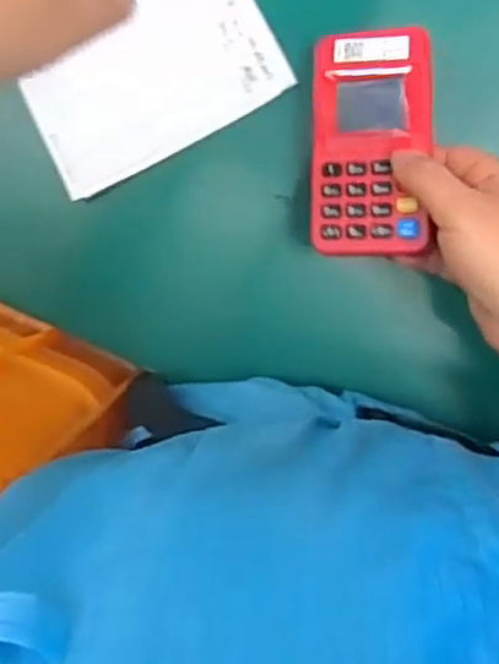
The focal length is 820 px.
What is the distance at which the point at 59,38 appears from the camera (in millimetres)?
266

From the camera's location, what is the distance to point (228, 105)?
18.29 inches

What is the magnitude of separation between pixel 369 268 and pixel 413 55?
0.15 metres

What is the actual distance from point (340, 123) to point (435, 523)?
243mm

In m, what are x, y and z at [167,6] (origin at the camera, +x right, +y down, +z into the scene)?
(-0.048, -0.192, 0.454)

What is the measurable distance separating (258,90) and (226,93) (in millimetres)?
19

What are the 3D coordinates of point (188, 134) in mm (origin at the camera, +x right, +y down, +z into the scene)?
(-36, -118, 468)

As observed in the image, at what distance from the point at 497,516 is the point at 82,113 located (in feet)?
1.03

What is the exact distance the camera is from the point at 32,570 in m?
0.22

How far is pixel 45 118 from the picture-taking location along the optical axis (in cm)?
46.8

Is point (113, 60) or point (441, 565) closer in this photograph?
point (441, 565)

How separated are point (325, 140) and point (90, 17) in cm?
18.9

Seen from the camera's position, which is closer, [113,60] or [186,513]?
[186,513]

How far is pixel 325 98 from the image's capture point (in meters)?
0.44

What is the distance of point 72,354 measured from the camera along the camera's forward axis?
50.5 cm

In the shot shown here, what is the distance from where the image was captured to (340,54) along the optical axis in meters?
0.43

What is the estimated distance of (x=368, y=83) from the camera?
1.399 feet

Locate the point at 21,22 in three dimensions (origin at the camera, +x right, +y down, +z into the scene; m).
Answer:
(-0.074, -0.101, 0.250)

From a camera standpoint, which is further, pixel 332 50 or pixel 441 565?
pixel 332 50

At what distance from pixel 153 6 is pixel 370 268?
0.21m

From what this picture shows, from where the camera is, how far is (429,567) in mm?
236
